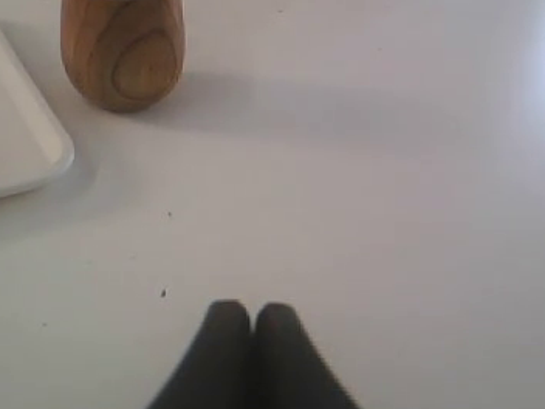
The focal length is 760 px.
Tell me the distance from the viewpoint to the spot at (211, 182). 43.7 cm
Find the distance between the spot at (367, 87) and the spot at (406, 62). 5.8 cm
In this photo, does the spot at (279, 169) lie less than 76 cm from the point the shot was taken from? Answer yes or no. yes
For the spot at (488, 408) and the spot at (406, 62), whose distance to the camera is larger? the spot at (406, 62)
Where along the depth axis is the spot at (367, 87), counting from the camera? 55.0 cm
